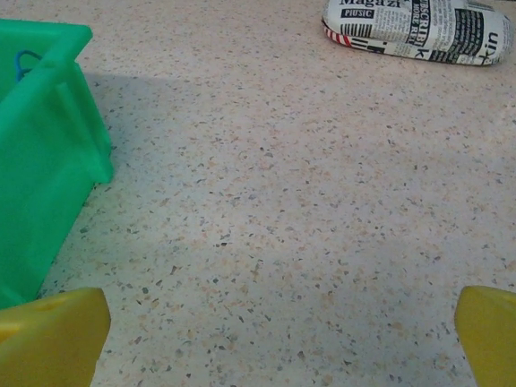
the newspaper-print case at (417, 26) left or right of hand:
Right
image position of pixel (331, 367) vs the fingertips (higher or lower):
Lower
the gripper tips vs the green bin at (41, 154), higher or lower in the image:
Lower
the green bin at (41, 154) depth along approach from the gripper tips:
7 cm
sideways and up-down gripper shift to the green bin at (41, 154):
10 cm to the left and 2 cm up
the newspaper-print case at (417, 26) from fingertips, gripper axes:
12 cm to the right, 6 cm up and 25 cm forward
